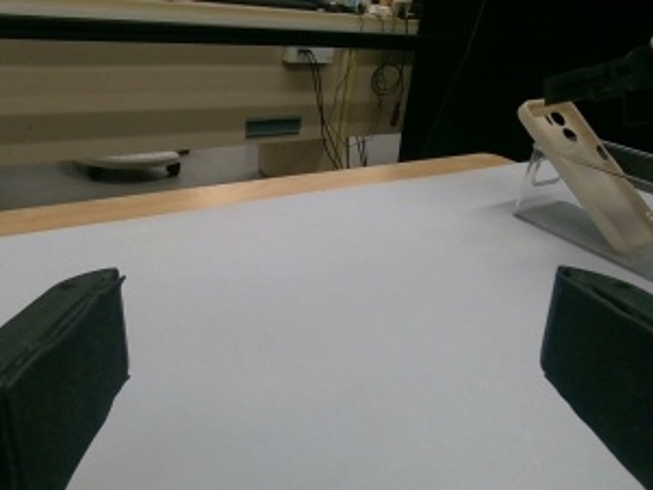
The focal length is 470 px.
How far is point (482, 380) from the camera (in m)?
0.260
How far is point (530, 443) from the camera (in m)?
0.225
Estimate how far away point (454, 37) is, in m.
1.380
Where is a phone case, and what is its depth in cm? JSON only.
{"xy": [621, 215], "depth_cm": 40.5}
